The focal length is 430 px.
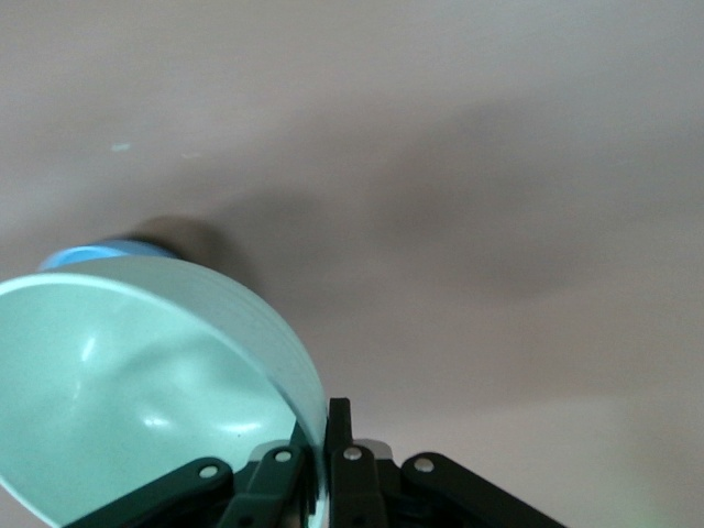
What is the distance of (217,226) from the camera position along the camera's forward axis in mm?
339

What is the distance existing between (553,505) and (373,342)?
244mm

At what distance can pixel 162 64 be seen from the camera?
0.291 meters

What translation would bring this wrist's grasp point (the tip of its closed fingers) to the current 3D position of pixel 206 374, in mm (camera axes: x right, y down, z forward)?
(-57, -10, 29)

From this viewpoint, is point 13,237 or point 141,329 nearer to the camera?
point 141,329

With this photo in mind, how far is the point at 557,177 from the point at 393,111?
0.377 ft

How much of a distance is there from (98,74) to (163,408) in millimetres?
250

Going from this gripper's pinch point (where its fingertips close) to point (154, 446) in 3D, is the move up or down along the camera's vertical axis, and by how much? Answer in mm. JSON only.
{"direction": "down", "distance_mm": 21}

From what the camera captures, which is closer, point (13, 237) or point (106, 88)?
point (106, 88)

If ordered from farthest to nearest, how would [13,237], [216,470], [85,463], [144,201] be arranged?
[13,237] > [144,201] > [85,463] > [216,470]

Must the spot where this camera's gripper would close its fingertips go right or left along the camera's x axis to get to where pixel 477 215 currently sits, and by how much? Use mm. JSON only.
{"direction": "right", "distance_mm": 97}

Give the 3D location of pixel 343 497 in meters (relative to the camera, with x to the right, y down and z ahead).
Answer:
(-0.002, 0.051, 0.092)

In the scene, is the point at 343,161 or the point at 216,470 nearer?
the point at 216,470

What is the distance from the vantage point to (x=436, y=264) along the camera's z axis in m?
0.320

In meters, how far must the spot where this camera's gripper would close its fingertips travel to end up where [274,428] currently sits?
0.038

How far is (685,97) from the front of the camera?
243 millimetres

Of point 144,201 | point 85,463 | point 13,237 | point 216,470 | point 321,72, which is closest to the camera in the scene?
point 216,470

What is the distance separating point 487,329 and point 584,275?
0.081 metres

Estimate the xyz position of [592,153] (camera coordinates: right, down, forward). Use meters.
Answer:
(0.149, -0.071, 0.265)

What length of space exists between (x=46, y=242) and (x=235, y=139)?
0.217m

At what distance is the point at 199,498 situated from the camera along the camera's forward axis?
0.102 metres

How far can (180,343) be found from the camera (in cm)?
18.8

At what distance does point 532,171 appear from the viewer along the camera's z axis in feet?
0.908

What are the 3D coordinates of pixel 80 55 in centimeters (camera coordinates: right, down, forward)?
(-19.4, -14.9, 29.9)

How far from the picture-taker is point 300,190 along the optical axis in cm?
31.3

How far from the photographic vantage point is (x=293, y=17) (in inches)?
10.32

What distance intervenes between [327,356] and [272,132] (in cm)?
19.7
